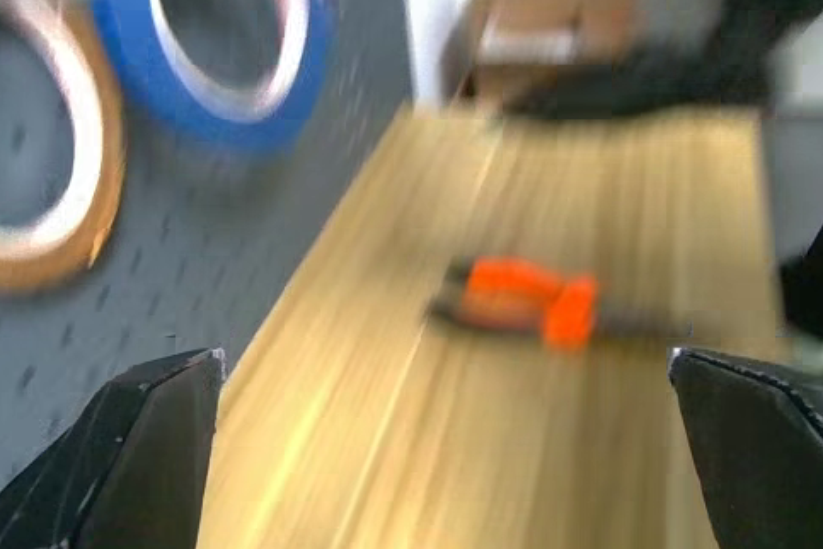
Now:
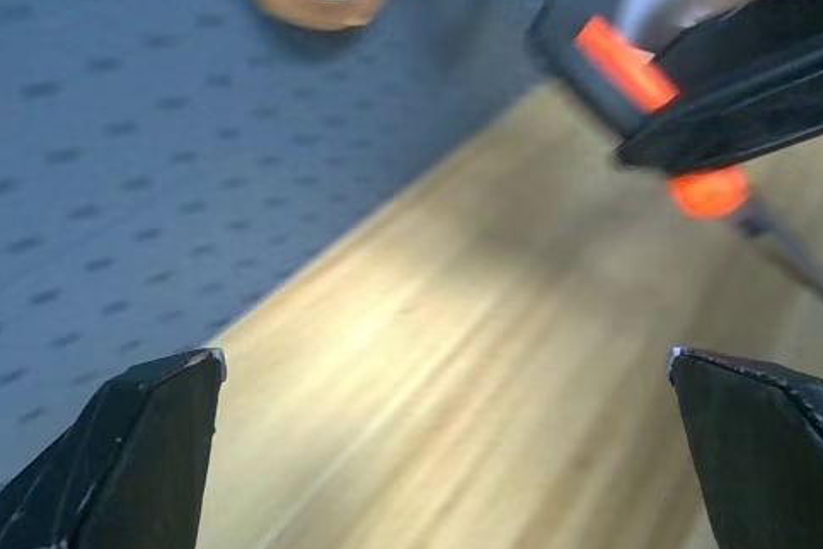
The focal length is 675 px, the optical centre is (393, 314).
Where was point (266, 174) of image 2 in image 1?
[61, 423]
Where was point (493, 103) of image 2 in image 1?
[314, 207]
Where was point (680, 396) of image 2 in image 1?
on the gripper
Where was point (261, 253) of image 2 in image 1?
hidden
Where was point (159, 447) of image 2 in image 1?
on the gripper
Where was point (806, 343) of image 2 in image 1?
hidden
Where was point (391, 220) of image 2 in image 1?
[240, 385]
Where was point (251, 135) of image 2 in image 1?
[20, 397]
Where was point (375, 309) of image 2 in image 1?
[249, 508]
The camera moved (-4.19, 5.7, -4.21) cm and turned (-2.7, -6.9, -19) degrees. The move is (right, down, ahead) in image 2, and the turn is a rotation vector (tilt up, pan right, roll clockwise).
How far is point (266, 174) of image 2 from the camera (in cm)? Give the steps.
Same point in image 1: (61, 423)
Lens distortion: small
Without the rotation = (61, 423) rotated by (2.7, 6.9, 19) degrees = (145, 292)
Disparity in x = 145 - 266 = -121 px
Pixels from centre = 145 - 393 = -248 px
Depth = (focal length × move right - pixels from centre × move ahead) / disparity = (675 × (-4.19) - (-248) × (-4.21)) / (-121) = (-2828.25 - 1044.08) / (-121) = -3872.33 / (-121) = 32.0 cm
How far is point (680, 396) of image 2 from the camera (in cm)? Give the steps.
Same point in image 1: it moves with the camera, so can't triangulate
Depth ≈ 10.8 cm
